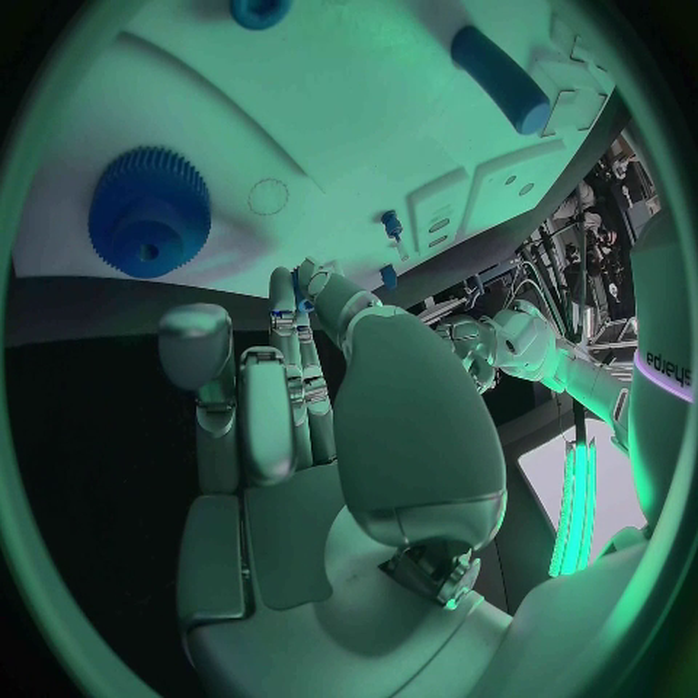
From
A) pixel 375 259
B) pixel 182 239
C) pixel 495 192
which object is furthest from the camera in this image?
pixel 375 259

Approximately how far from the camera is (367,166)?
9.6cm

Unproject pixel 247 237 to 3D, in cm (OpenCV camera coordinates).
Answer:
(-6.4, -5.9, 11.4)

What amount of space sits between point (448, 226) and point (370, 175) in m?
0.130

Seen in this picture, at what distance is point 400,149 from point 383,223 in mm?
69

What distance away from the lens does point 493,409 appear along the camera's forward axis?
229.1 cm

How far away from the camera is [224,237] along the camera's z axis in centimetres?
10.4

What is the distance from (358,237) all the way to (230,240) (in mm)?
109

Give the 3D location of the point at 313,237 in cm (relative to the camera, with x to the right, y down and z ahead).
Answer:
(-2.5, -7.1, 14.6)

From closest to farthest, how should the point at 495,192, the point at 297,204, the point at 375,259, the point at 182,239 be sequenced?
the point at 182,239, the point at 297,204, the point at 495,192, the point at 375,259

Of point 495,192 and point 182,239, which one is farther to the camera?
point 495,192

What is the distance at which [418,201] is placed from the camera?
13.5 centimetres

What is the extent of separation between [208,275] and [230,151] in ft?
0.289

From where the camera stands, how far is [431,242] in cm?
21.3

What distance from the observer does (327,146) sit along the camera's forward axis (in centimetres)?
7.4

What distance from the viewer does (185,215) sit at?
6.1 centimetres

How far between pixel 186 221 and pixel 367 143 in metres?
0.091

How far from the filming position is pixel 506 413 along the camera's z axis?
216.7cm

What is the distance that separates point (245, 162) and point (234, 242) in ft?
0.172

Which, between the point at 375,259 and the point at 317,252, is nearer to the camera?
the point at 317,252

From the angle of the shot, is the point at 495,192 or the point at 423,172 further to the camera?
the point at 495,192

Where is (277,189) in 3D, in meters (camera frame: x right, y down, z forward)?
(-0.037, -0.071, 0.092)

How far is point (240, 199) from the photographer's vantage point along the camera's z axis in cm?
8.6
